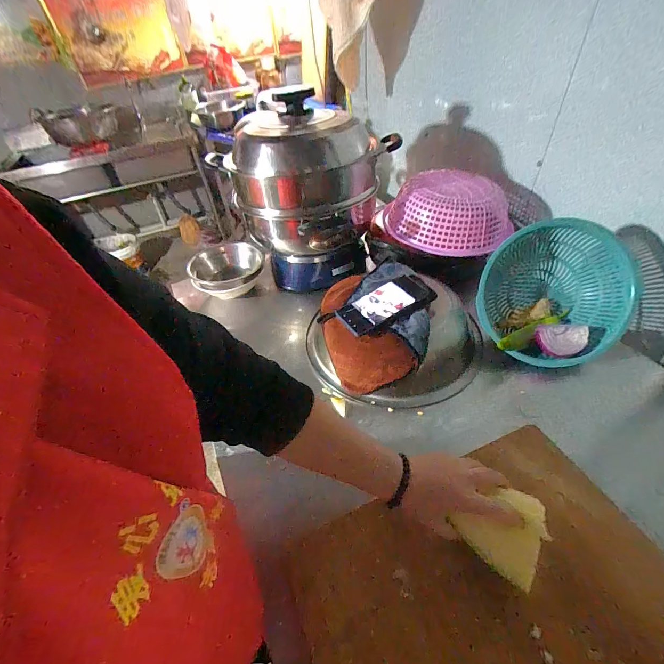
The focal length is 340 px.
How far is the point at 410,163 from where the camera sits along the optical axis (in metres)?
1.19

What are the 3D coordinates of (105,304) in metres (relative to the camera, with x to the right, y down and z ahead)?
(-0.102, -0.013, 0.152)

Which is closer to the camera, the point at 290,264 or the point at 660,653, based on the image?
the point at 660,653

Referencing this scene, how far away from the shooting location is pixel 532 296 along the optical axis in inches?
28.35

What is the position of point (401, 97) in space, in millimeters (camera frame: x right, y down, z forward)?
(212, -724, 1044)

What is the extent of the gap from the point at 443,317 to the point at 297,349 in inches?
13.23

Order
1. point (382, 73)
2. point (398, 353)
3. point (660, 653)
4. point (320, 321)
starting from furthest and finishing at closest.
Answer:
point (382, 73) > point (320, 321) > point (398, 353) > point (660, 653)

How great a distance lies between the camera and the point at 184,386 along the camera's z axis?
0.615ft

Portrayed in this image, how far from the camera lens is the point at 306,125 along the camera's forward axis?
68.9cm

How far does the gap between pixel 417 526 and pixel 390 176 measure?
1185mm

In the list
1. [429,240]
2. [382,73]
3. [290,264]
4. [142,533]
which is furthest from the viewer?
[382,73]

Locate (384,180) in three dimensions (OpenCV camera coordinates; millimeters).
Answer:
(201, -582, 1297)

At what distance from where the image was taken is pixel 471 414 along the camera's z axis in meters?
0.59

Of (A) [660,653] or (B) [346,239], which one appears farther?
(B) [346,239]

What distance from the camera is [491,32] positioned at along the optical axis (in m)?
0.71

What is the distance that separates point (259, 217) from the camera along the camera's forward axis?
751mm

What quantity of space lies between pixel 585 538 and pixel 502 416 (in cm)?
19.9

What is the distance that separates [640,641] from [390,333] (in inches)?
18.18

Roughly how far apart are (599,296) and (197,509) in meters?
0.77

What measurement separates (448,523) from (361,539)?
0.11 metres

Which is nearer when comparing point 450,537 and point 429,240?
point 450,537

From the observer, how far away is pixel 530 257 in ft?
2.23

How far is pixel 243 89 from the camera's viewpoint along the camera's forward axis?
2.23 m
